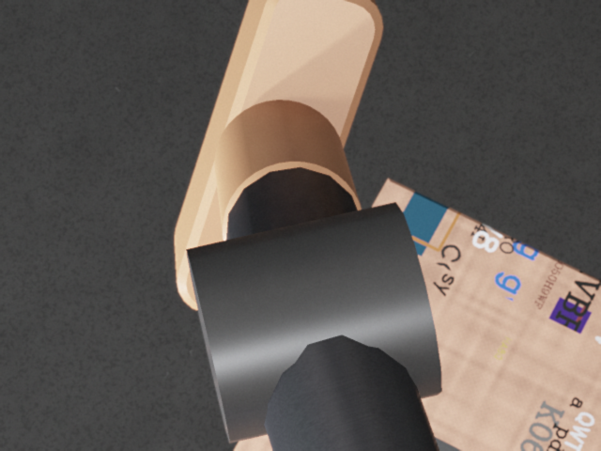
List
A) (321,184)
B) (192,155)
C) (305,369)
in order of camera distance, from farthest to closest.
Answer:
(192,155)
(321,184)
(305,369)

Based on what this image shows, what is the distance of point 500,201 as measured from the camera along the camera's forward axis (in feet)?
6.011

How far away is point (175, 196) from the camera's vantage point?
1.839 metres

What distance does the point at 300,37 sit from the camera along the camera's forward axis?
710 mm

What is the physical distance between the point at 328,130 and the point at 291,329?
0.148 m

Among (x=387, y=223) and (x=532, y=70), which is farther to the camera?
(x=532, y=70)

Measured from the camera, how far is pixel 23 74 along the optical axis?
188.3 centimetres

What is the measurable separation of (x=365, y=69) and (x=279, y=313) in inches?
6.63

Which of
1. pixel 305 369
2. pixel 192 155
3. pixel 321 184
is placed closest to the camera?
pixel 305 369

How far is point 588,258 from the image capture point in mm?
1812

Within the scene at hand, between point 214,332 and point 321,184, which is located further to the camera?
point 321,184

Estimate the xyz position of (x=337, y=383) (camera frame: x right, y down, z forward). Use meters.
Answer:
(0.009, 0.040, 0.560)

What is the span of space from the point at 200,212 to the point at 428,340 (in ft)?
0.575

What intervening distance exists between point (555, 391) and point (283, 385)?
1.691 ft

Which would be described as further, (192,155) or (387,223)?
(192,155)

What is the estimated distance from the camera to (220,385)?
56.6 centimetres

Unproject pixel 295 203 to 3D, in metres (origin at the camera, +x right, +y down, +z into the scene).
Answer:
(-0.001, -0.006, 0.622)

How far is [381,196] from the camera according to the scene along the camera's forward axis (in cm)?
110.5

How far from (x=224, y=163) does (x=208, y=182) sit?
3.9 centimetres

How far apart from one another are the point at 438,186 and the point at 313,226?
4.127 ft

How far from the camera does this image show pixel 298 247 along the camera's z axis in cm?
57.6

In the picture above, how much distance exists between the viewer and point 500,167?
184.4 centimetres

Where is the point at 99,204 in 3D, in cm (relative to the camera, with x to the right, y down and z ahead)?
(-16.5, -1.7, 183.7)
